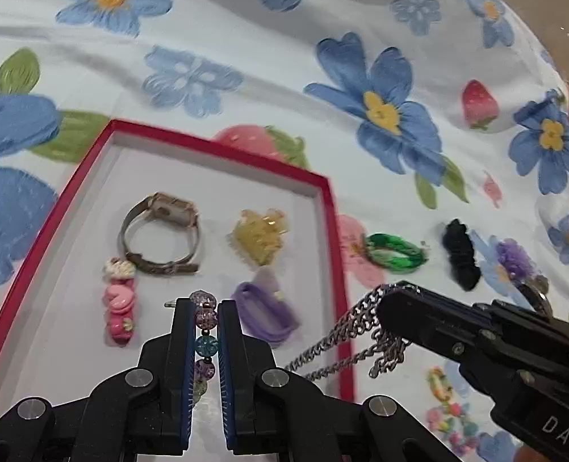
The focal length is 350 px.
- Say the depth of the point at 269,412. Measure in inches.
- Looks like 2.9 inches.
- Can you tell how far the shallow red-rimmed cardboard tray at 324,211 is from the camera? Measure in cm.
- 32.1 centimetres.
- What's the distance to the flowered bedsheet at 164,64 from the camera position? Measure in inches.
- Close to 13.2 inches.
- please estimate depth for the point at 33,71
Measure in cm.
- I'd estimate 26.2 centimetres.
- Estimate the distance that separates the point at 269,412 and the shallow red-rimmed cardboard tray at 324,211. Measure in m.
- Roughly 0.258 metres in a straight line.
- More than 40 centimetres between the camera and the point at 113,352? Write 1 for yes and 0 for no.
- 0
